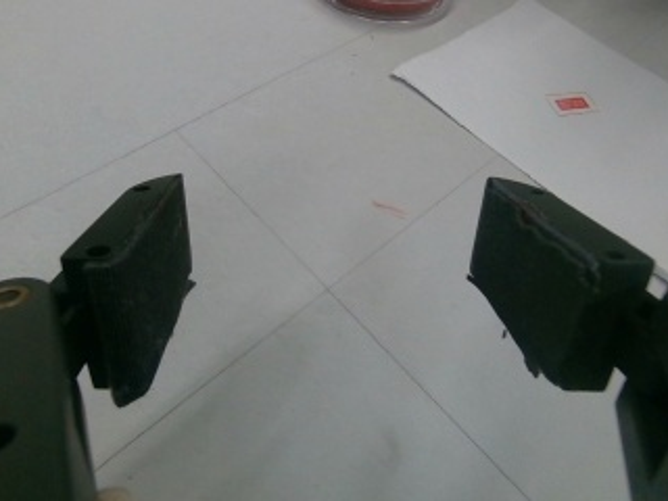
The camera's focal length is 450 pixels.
estimated depth of point column 366, row 209 (millimeters)	170
deeper object, point column 558, row 274 vs point column 307, row 339	point column 307, row 339
point column 529, row 456 camera distance (millimeters)	132
